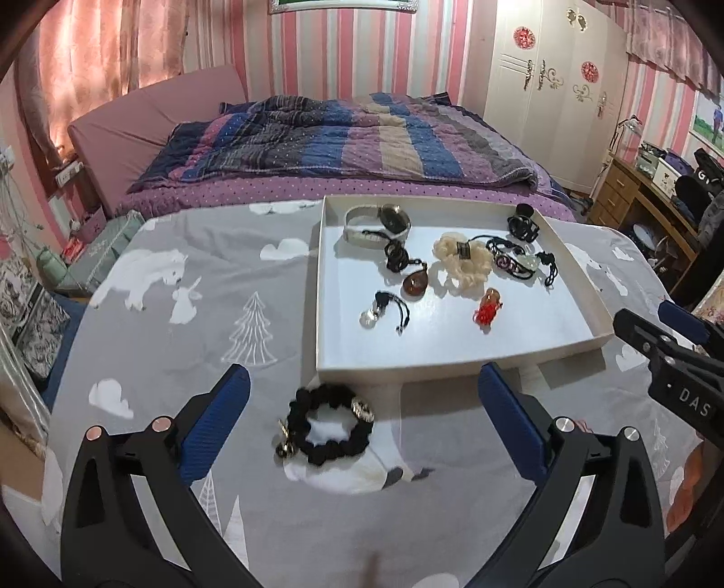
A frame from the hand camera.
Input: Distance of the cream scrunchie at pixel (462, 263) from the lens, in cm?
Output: 30.4 cm
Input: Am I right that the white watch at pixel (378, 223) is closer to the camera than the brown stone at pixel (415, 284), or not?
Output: No
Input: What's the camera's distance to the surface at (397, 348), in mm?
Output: 243 mm
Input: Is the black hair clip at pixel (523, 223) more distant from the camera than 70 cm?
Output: No
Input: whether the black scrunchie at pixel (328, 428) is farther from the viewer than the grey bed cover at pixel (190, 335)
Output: No
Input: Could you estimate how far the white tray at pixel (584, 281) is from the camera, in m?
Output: 0.276 m
